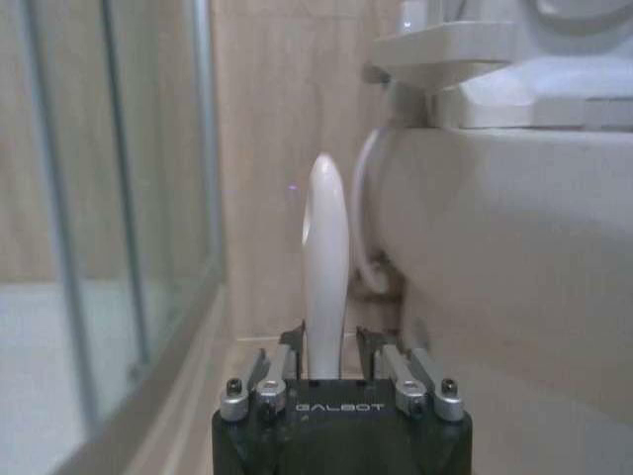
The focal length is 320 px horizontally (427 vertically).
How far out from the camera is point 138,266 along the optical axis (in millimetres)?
387

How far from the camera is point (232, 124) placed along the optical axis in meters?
0.729

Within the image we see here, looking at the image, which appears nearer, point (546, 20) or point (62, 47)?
point (62, 47)

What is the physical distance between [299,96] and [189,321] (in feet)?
1.431

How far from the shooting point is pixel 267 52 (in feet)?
2.347

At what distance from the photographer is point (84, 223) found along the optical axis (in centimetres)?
31.4

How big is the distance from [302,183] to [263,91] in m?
0.179

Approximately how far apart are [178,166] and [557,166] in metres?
0.550

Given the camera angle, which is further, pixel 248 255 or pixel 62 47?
pixel 248 255

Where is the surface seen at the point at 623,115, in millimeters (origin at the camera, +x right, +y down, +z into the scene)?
(422, -132, 431)

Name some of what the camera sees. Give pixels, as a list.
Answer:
- bowl (504, 268)

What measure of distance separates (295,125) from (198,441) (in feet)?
1.702

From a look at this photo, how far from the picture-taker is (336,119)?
0.747m

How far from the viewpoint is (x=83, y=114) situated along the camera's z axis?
1.007 ft

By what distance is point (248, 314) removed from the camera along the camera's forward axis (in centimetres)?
78.7

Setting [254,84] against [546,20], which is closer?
[546,20]

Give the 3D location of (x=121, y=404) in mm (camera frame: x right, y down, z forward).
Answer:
(-205, 126, 331)

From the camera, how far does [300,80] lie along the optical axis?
72.9 centimetres
